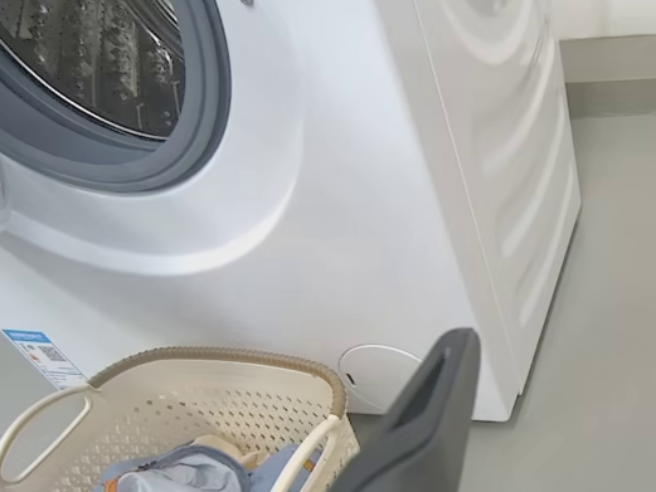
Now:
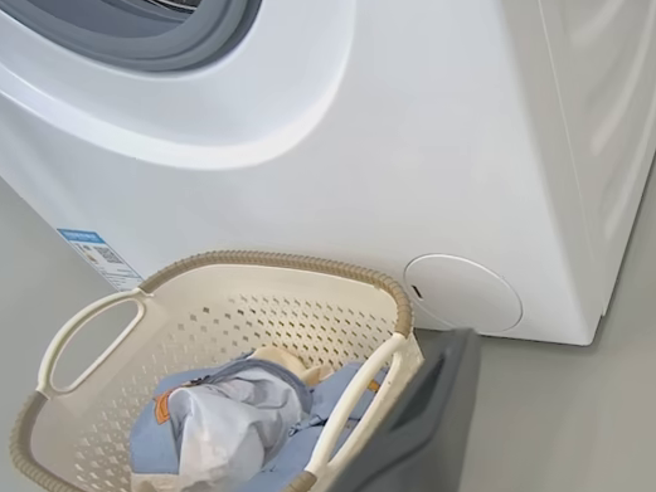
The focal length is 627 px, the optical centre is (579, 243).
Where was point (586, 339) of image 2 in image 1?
[504, 415]
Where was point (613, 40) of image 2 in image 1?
[522, 160]
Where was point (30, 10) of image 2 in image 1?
[10, 138]
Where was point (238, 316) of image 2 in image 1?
[180, 408]
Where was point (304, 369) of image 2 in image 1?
[242, 455]
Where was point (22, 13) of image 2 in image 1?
[2, 140]
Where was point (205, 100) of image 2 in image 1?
[167, 214]
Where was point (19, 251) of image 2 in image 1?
out of view
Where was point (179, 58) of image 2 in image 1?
[148, 180]
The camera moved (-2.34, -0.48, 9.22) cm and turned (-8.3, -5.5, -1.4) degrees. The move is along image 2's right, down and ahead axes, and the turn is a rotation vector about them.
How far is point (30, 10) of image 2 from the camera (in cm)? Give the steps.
Match in image 1: (10, 138)
Lens distortion: too large to triangulate
Depth ≈ 44.7 cm
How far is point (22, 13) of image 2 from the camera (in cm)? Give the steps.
Match in image 1: (2, 140)
Lens distortion: too large to triangulate
Depth ≈ 45.0 cm
